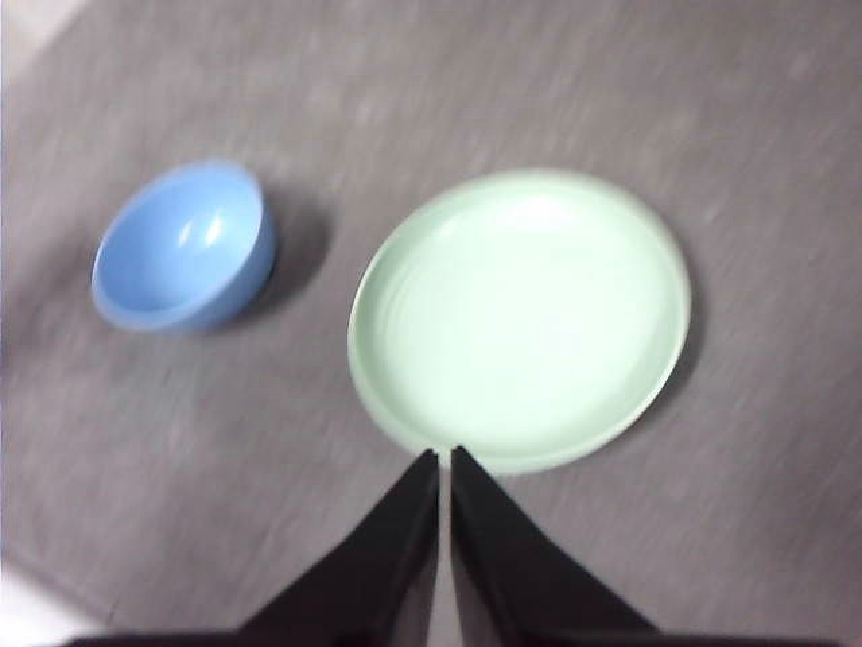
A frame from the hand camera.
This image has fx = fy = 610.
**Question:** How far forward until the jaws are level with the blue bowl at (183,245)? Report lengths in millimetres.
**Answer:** It's 371 millimetres.

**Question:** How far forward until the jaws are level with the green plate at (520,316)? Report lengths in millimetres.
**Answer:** It's 250 millimetres.

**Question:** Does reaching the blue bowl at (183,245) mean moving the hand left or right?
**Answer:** Looks like left.

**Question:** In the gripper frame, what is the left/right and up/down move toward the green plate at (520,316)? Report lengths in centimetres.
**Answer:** Shift 4.9 centimetres right and 6.2 centimetres down.

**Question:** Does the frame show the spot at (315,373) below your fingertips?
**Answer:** No.

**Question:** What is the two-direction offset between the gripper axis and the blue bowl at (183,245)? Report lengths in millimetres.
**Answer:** You'd move 206 millimetres left and 48 millimetres down.

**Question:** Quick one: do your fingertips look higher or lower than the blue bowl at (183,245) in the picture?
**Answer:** In the picture, the fingertips appear lower than the blue bowl at (183,245).

